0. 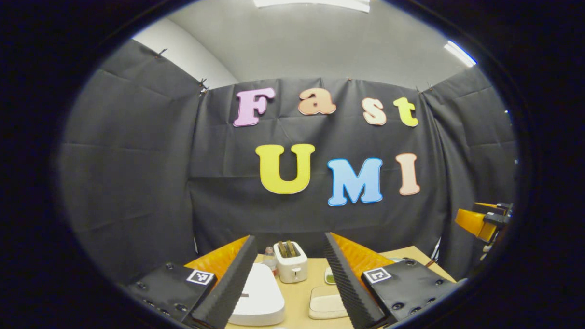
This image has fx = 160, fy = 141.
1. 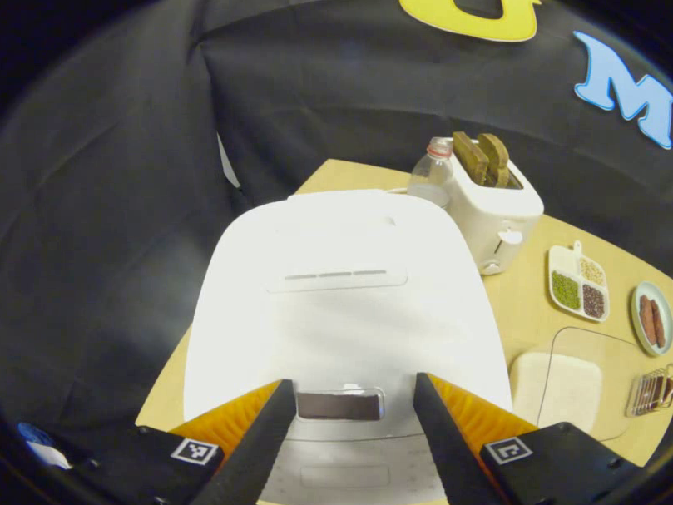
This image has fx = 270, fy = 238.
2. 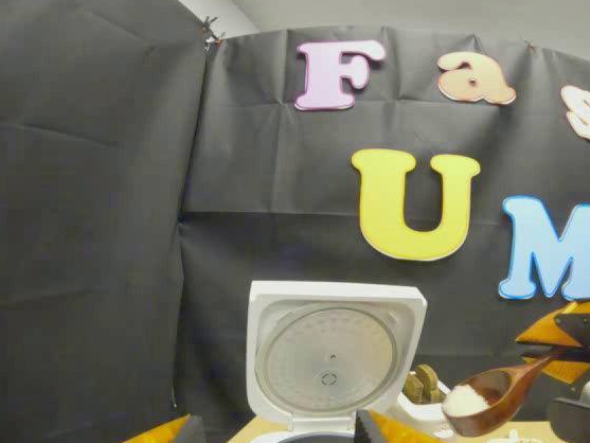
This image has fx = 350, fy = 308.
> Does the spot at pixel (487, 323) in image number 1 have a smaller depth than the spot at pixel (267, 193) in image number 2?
yes
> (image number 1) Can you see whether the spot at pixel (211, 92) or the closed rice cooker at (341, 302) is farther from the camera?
the spot at pixel (211, 92)
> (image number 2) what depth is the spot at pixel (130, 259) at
0.849 meters
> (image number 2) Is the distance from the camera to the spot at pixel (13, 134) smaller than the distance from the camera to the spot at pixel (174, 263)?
yes
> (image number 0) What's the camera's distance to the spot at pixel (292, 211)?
0.942 meters
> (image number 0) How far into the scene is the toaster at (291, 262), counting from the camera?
0.568 meters
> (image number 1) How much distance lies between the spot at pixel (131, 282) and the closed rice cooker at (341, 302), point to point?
0.729 meters
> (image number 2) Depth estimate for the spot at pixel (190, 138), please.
1.121 meters
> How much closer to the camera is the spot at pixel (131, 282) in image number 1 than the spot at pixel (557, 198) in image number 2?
0.220 meters
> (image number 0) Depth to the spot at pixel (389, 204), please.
0.873 meters
